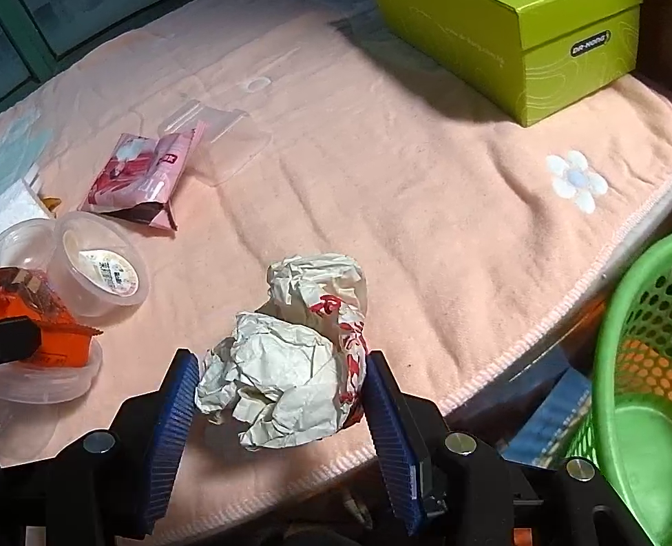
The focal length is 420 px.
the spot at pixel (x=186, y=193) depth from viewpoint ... 278 millimeters
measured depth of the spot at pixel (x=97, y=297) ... 197 millimeters
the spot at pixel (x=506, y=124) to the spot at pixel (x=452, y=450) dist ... 236 millimeters
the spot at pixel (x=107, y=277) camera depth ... 221 millimeters
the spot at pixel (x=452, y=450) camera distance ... 77 millimeters
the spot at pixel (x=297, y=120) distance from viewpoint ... 301 millimeters
